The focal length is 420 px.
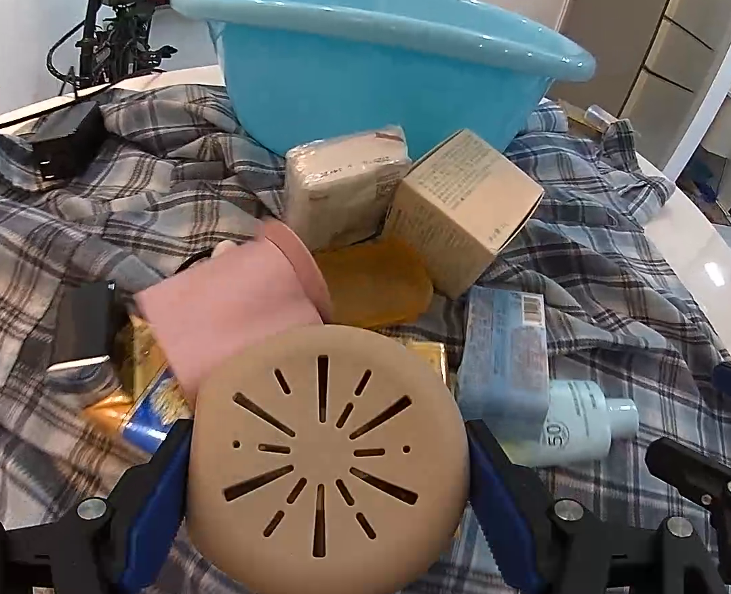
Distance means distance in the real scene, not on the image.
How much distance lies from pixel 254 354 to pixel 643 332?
24.1 centimetres

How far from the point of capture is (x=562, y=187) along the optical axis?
32.4 centimetres

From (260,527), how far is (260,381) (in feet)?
0.129

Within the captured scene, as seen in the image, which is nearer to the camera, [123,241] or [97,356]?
[97,356]

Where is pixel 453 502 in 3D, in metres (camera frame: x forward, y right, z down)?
(0.092, 0.023, 0.050)

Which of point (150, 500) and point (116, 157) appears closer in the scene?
point (150, 500)

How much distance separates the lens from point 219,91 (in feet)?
0.932

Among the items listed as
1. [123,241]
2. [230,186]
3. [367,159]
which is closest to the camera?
[367,159]

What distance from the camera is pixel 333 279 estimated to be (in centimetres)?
20.0

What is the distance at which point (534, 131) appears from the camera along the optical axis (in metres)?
0.358

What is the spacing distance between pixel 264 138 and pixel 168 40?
114.87 inches

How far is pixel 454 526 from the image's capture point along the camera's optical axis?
0.300ft

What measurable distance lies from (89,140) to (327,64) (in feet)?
0.659

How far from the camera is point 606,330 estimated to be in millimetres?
235

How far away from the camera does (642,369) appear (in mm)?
227

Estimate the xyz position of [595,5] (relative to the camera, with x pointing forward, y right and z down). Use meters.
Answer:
(1.220, 0.986, -1.212)

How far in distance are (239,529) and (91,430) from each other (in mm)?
106

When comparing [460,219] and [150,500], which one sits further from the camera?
[460,219]

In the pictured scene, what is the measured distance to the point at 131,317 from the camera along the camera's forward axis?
156 mm

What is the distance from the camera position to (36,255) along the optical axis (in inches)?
6.15

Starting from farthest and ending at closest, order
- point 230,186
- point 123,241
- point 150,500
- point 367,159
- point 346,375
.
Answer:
point 230,186
point 123,241
point 367,159
point 346,375
point 150,500

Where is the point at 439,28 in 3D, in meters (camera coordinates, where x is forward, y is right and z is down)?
(0.146, 0.033, -0.112)

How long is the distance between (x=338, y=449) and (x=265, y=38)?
0.197 meters
